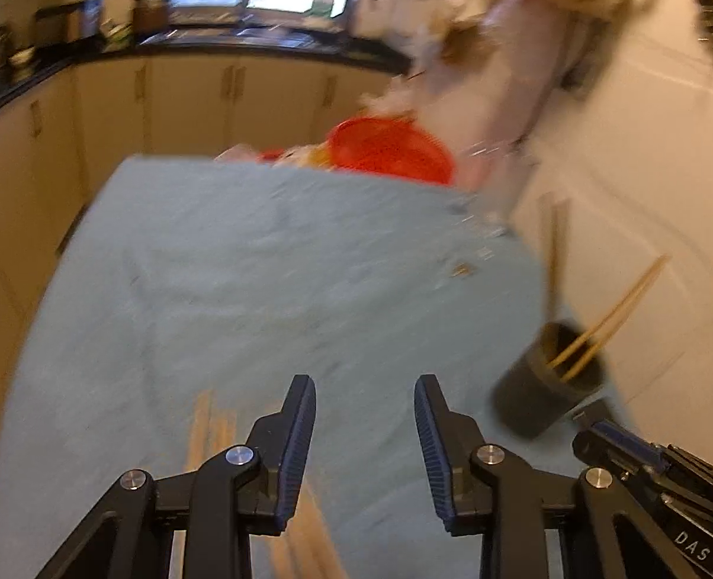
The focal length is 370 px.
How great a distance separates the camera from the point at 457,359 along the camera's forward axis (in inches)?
14.69

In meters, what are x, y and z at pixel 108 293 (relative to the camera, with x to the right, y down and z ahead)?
(-0.260, 0.004, 0.316)

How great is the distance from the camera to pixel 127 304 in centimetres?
31.5

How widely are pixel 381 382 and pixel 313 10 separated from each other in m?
1.949

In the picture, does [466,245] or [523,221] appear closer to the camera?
[466,245]

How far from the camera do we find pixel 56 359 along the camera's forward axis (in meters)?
0.247

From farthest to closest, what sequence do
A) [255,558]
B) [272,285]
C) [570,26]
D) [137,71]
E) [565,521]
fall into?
[137,71]
[570,26]
[272,285]
[255,558]
[565,521]

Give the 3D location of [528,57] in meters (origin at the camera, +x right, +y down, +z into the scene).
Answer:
(0.361, -0.494, 0.593)

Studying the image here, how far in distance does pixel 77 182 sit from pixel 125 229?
4.504 ft

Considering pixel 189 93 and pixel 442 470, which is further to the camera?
pixel 189 93

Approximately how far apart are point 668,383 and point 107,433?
0.704 m

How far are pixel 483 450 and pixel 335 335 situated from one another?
0.286m

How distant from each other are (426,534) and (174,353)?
26.3cm

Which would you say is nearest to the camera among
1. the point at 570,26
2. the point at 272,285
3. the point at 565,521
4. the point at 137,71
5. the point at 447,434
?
the point at 565,521

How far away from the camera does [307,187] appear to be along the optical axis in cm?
54.5

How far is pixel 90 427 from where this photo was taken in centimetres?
22.0

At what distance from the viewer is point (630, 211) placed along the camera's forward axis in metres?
0.478

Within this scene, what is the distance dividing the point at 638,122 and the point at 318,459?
68.5cm

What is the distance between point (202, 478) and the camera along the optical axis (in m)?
0.069

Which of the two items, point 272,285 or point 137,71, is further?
point 137,71

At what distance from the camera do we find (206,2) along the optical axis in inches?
54.08

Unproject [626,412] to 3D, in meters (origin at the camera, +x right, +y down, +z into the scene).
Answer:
(0.360, 0.164, 0.367)

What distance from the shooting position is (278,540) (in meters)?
0.208
